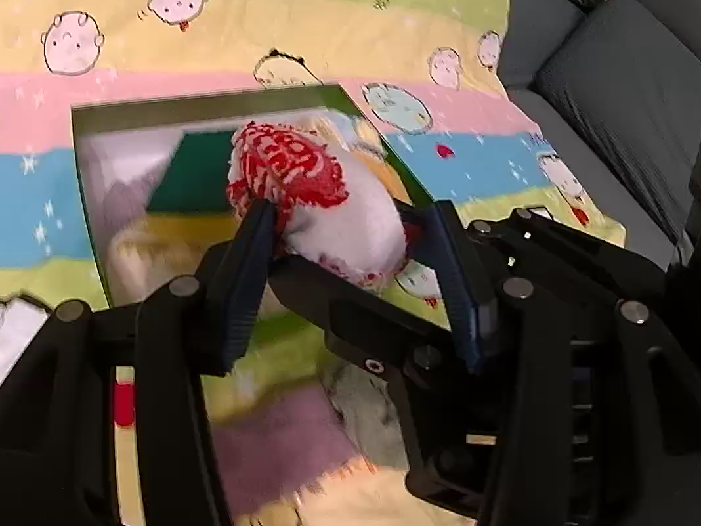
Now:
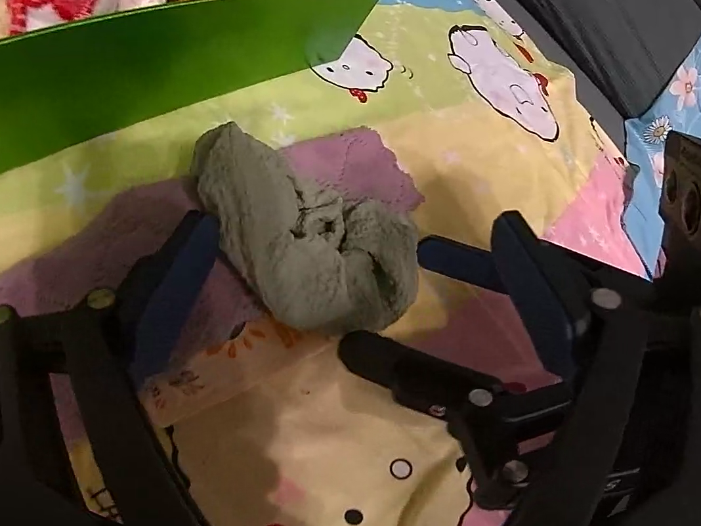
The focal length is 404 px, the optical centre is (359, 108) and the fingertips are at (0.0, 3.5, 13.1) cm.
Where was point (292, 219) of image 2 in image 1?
[382, 414]
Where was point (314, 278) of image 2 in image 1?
[391, 442]
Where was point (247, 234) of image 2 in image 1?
[359, 428]
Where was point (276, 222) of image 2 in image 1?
[374, 417]
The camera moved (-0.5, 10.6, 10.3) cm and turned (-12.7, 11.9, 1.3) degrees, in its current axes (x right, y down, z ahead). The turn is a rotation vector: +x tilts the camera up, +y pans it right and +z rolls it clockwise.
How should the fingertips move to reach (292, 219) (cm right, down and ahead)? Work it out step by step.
Same point in image 1: (382, 414)
Lens distortion: too large to triangulate
Depth ≈ 12.7 cm
Right of the camera = (x − centre x) × depth ÷ focal length = (292 − 359) × 12.7 ÷ 404 = -2.1 cm
Down from the camera = (y − centre y) × depth ÷ focal length = (219 − 108) × 12.7 ÷ 404 = 3.5 cm
Offset = (right, down, depth) − fingertips = (-2.1, 3.5, 12.7) − (0.0, 3.5, 13.1) = (-2.1, 0.0, -0.4) cm
Would closing now pinch that exact spot? maybe
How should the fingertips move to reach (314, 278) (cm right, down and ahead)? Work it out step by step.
Same point in image 1: (391, 442)
Lens distortion: too large to triangulate
Depth ≈ 12.5 cm
Right of the camera ≈ -1.5 cm
Down from the camera ≈ 5.6 cm
Offset = (right, down, depth) − fingertips = (-1.5, 5.6, 12.5) − (0.0, 3.5, 13.1) = (-1.5, 2.1, -0.6) cm
Would closing now pinch that exact spot? no
